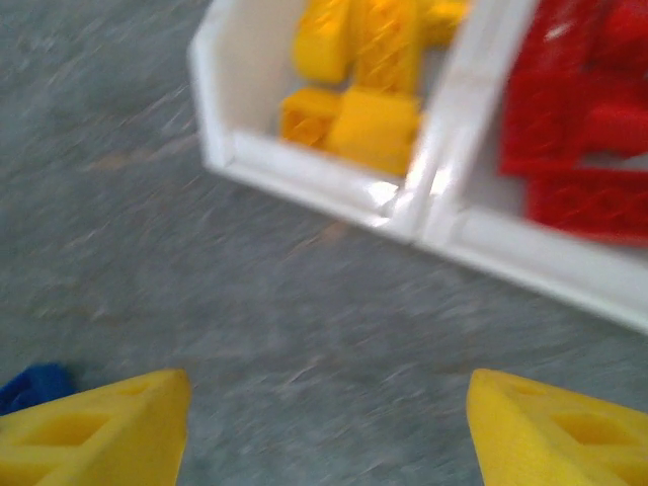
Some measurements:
what sideways move puts the gripper in line with the blue lego, in m?
0.164 to the left
what's the forward distance to the blue lego from the fingertips along the approach axis
Answer in m. Leave out the unit.
0.096
